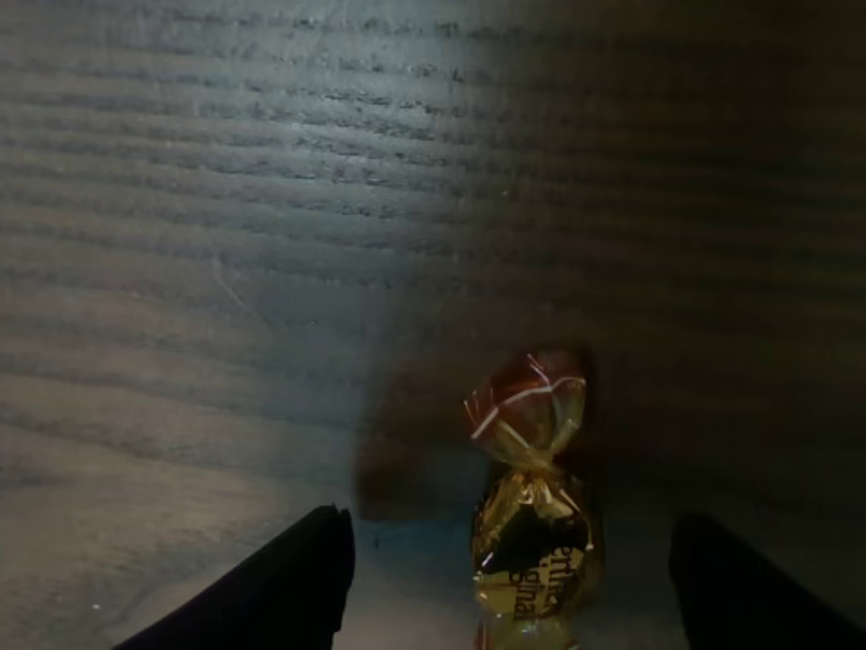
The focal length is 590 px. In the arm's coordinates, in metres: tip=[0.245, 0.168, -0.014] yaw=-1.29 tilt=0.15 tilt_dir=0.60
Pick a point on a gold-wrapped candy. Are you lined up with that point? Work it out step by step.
Gold-wrapped candy: at (533, 497)
Spot straight below the gripper: (521, 512)
Offset right in the image ~ 0.002 m
Offset up in the image ~ 0.010 m
Image right, in the arm's axes = (cos(yaw), sin(yaw)) = (cos(-1.29), sin(-1.29)) = (0.277, -0.961)
Image up, in the arm's axes = (-sin(yaw), cos(yaw)) = (0.961, 0.277)
Move = offset right * image right + offset up * image up = 0.002 * (0.277, -0.961) + 0.010 * (0.961, 0.277) = (0.010, 0.001) m
New position = tip + move = (0.245, 0.168) + (0.010, 0.001) = (0.255, 0.169) m
Distance to move = sqrt(0.010**2 + 0.001**2) = 0.010 m
Lined up (within 0.02 m)? 0.010 < 0.02, so yes
